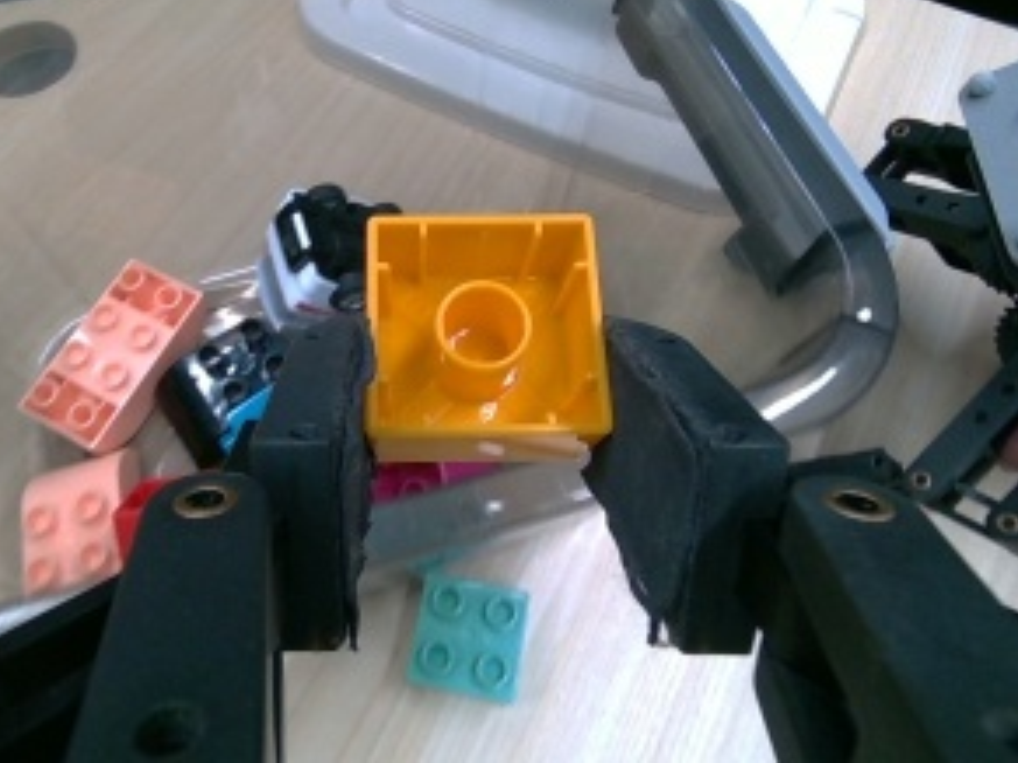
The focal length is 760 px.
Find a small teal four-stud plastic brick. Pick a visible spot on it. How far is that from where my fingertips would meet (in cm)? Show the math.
Where the fingertips would meet: pixel (484, 393), depth ≈ 11.4 cm
Small teal four-stud plastic brick: pixel (474, 614), depth ≈ 22.4 cm
Ahead = object depth − fingertip depth = 22.4 − 11.4 = 11.0 cm
Right of the fingertips ≈ 0.7 cm
Down from the fingertips ≈ 7.3 cm
Distance = √(ahead² + right² + down²) = √(11.0² + 0.7² + 7.3²) = 13.2 cm
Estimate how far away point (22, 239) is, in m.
0.260
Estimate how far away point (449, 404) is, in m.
0.102
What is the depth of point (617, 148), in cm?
31.7
